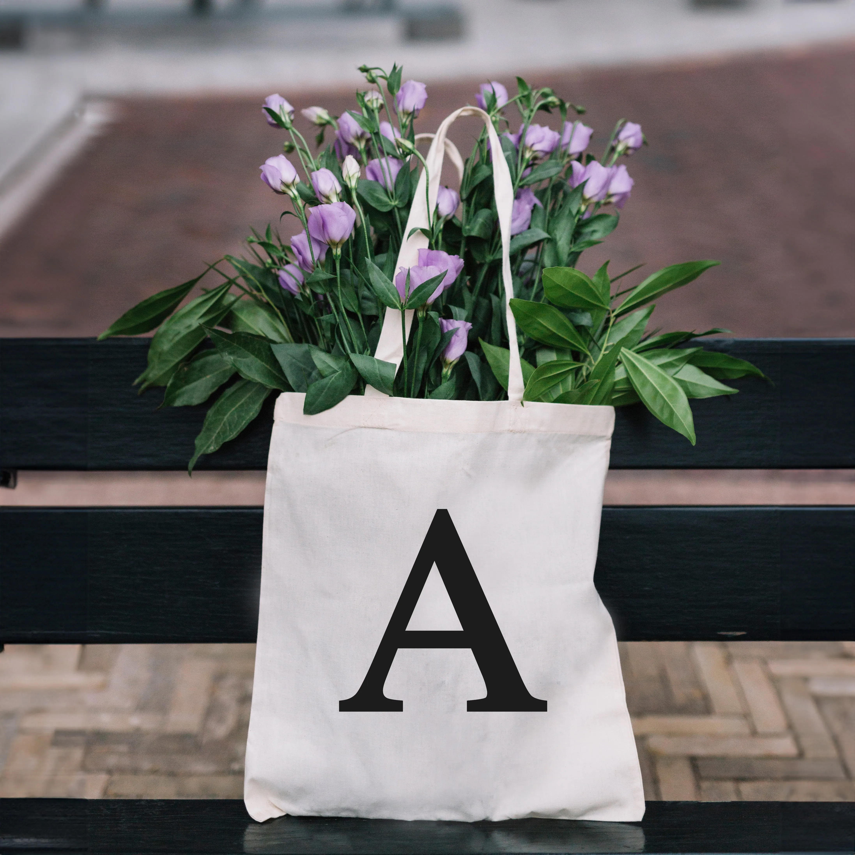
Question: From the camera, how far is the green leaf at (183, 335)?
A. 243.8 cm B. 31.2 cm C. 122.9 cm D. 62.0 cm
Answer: C. 122.9 cm

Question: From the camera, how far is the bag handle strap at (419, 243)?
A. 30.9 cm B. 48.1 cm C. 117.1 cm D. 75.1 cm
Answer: C. 117.1 cm

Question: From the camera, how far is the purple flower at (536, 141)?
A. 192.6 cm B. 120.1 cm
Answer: B. 120.1 cm

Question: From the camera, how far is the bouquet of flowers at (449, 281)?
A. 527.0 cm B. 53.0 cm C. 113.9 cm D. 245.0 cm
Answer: C. 113.9 cm

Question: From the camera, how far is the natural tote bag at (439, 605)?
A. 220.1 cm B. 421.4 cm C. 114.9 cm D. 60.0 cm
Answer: C. 114.9 cm

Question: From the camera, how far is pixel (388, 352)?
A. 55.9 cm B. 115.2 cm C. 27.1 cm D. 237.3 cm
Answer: B. 115.2 cm

